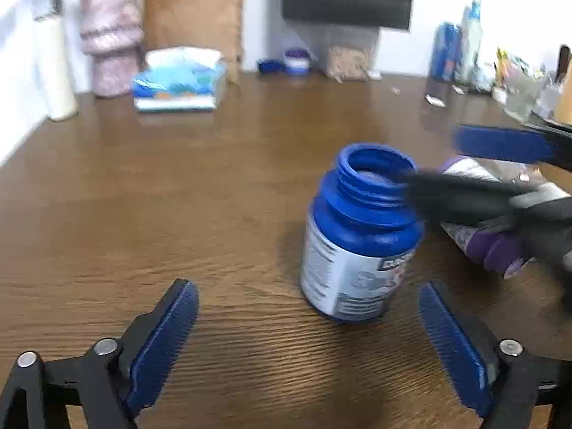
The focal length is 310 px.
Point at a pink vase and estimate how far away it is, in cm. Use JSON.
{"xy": [110, 26], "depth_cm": 41.9}
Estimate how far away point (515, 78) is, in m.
0.530
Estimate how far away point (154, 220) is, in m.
0.248
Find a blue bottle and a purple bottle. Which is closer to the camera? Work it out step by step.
Blue bottle: at (361, 239), depth ~ 14.5 cm
Purple bottle: at (497, 251), depth ~ 19.0 cm
Depths: 14.5 < 19.0
Closer: blue bottle
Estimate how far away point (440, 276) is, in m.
0.221
